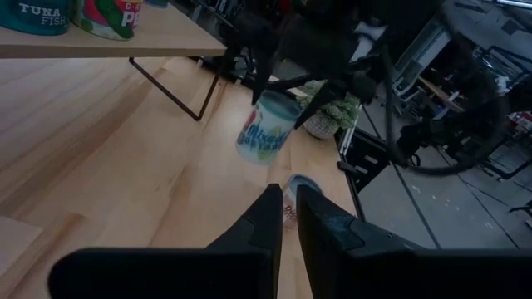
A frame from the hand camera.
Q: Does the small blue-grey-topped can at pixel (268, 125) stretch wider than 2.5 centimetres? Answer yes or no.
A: Yes
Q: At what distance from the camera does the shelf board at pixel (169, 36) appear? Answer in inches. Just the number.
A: 13.7
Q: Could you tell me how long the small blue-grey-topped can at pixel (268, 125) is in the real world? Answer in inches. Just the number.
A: 4.1
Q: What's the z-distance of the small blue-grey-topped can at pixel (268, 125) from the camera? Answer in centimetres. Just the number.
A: 34.2
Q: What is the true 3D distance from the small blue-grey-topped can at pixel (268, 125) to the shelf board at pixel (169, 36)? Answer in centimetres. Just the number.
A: 17.4
